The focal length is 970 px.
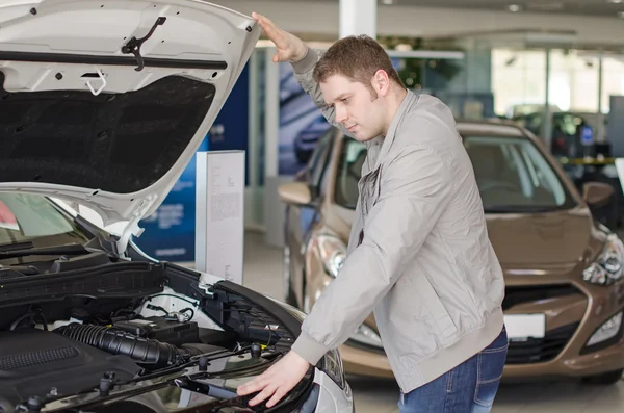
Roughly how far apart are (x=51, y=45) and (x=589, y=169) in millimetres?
12436

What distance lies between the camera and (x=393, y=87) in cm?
254

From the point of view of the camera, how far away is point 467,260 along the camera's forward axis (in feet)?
8.21

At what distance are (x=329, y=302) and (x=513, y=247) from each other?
3.12m

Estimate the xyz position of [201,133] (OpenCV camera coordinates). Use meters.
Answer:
(-0.40, -0.27, 3.52)

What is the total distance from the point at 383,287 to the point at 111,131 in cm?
136

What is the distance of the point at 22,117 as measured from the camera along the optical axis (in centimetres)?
300

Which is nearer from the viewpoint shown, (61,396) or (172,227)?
(61,396)

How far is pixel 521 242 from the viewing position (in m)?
5.32

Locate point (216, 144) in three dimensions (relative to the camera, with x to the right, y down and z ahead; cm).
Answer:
(-115, -76, 1171)

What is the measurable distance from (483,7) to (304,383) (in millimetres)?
15279

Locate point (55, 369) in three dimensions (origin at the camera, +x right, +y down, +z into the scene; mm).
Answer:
(-727, 463, 2738)

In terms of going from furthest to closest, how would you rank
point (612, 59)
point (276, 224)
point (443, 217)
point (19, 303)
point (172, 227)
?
point (612, 59) → point (276, 224) → point (172, 227) → point (19, 303) → point (443, 217)

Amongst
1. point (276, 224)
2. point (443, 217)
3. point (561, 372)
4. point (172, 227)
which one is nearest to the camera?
point (443, 217)

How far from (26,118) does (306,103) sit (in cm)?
1002

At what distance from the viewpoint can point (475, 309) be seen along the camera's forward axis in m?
2.50

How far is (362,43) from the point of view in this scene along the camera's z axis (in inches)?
99.3

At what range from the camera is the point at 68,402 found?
2.48 m

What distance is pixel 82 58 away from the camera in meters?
2.85

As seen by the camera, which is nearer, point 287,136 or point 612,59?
point 287,136

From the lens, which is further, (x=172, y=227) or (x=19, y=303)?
(x=172, y=227)

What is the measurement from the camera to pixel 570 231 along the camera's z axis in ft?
18.3

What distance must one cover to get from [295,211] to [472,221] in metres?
3.83
